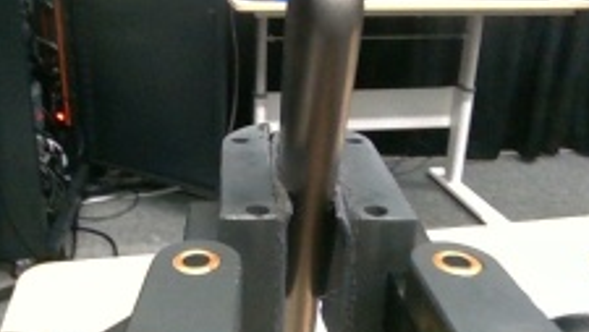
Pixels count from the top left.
### Which of the utensil at (x=320, y=50) and the spot at pixel (x=168, y=32) is the camera farther from?
spot at pixel (x=168, y=32)

### Depth reading at the spot at pixel (x=545, y=171) (m)? No need to be exact. Digits only.
2.3

### Please report the distance between the lens and the spot at pixel (x=51, y=95). In m, please. No need to be exact. Digits only.
1.8

### What's the distance from my viewpoint to the spot at pixel (x=506, y=152) (m)? No need to be exact. Digits only.
2.5

### I want the one farther from the camera, the spot at pixel (x=561, y=103) or the spot at pixel (x=281, y=194).
spot at pixel (x=561, y=103)

### Check: the spot at pixel (x=566, y=228) nearer than 0.3 metres to camera?
No

### What's the 3D distance the spot at pixel (x=545, y=171) to the utensil at (x=320, y=50) (m)? No need to be exact. Digits only.
2.4

